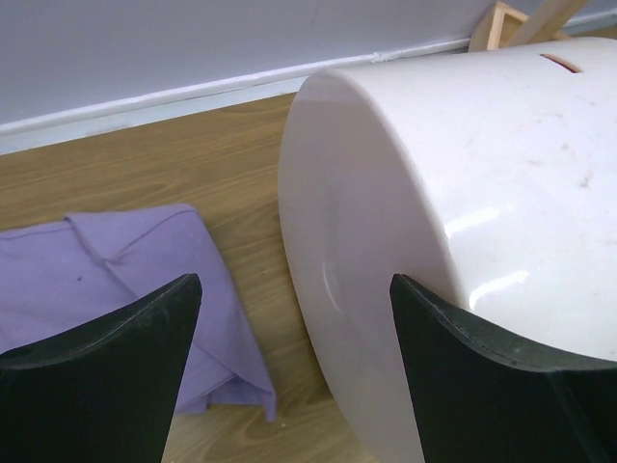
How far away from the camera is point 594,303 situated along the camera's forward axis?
0.376 ft

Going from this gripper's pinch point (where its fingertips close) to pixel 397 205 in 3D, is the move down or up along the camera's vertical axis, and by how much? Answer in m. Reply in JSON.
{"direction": "up", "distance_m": 0.030}

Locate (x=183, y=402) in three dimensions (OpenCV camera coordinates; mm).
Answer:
(-96, 126, 283)

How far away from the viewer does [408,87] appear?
15.0 centimetres

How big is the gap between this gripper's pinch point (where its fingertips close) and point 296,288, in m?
0.18

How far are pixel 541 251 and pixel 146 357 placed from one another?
121 millimetres

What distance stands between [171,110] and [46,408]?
390 mm

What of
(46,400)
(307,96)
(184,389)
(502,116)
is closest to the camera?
(46,400)

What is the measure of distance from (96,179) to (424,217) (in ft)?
1.10

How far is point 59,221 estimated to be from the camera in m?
0.31

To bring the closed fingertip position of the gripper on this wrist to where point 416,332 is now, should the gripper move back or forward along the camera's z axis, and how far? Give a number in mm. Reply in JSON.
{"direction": "back", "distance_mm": 30}

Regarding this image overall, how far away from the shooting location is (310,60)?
1.512 ft

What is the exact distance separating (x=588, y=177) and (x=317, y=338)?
0.23m

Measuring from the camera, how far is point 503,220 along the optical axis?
0.12 metres

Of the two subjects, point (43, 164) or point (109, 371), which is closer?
point (109, 371)

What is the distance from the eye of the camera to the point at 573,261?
0.12 meters

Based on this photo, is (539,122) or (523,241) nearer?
(523,241)

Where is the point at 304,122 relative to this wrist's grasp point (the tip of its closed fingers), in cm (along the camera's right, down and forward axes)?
(0.2, -8.4, 6.6)

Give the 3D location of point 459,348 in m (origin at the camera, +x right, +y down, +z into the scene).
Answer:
(0.034, 0.026, 0.085)

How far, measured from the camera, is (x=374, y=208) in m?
0.16

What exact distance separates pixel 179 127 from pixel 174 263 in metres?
0.16

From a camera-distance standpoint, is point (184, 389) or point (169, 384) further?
point (184, 389)

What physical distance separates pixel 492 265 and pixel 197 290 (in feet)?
0.35

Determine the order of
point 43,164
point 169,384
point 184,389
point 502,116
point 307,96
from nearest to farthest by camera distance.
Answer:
point 169,384 → point 502,116 → point 307,96 → point 184,389 → point 43,164

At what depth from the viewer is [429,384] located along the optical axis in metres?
0.11

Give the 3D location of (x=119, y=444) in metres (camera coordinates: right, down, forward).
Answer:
(-0.045, 0.049, 0.087)

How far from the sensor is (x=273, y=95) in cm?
44.2
